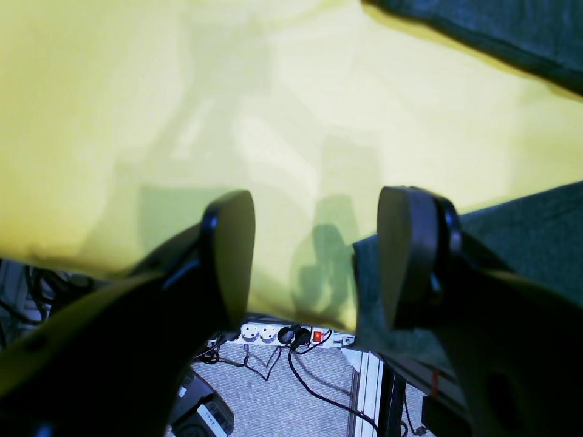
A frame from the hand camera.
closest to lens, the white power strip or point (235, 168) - Point (235, 168)
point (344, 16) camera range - 18 cm
